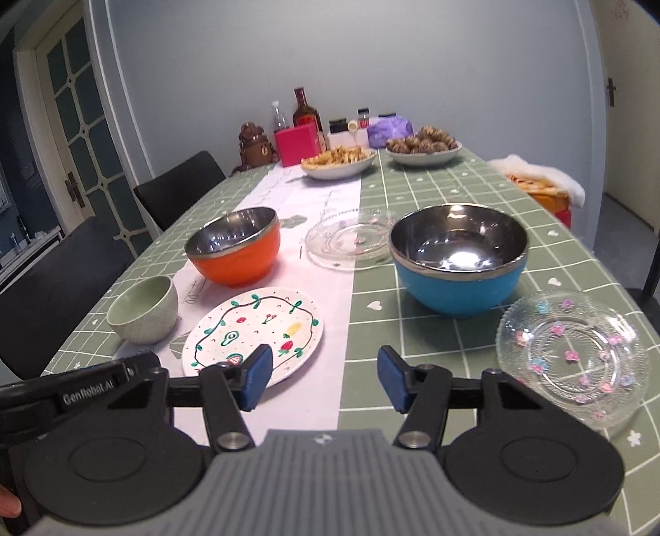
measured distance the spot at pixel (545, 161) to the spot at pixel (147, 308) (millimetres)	1453
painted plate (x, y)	(256, 326)
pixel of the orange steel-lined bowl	(235, 248)
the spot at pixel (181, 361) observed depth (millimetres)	292
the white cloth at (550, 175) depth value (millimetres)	796
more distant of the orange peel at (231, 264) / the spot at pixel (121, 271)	Not in this picture.
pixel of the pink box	(297, 144)
